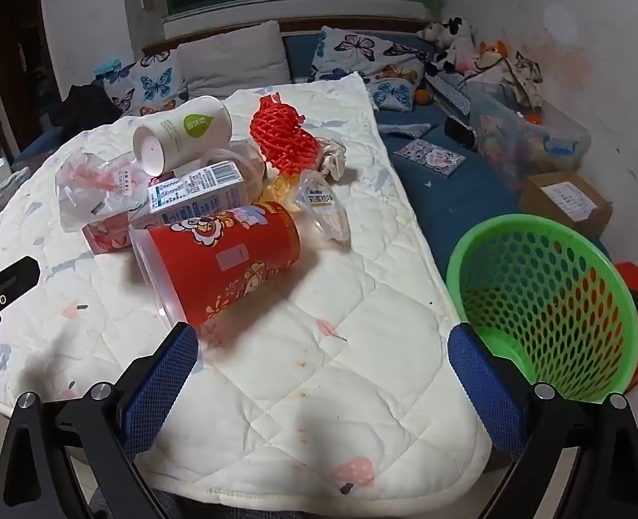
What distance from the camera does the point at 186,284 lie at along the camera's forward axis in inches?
6.70

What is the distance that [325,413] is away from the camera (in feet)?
0.57

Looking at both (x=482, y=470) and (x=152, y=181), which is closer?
(x=482, y=470)

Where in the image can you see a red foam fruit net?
[284,141]

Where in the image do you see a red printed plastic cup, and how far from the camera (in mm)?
[226,261], 191 mm

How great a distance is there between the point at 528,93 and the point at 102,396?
1.30 m

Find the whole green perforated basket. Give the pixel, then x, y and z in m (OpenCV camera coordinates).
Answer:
(546,306), at (0.351, 0.079, 0.379)

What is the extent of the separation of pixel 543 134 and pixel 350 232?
78.7 cm

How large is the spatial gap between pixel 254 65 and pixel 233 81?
142 mm

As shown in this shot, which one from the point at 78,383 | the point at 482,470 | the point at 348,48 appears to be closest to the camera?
the point at 482,470

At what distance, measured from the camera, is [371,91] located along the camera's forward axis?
4.323 feet

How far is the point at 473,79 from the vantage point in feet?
3.38

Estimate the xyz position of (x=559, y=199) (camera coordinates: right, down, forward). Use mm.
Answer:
(715, -164, 695)

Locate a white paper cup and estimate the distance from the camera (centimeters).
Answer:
(184, 136), 24.1 centimeters

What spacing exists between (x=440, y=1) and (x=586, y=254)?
6.806 feet

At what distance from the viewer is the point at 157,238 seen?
170mm

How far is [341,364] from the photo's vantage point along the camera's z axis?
20.0cm

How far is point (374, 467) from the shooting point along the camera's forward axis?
15.0 cm

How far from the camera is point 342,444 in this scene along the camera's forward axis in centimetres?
16.1

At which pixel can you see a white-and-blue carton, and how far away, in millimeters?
(196, 198), 236 millimeters

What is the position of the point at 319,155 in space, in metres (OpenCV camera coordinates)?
(0.000, -0.108, 0.311)

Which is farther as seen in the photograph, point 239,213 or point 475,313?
point 475,313

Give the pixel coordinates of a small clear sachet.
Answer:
(326, 211)
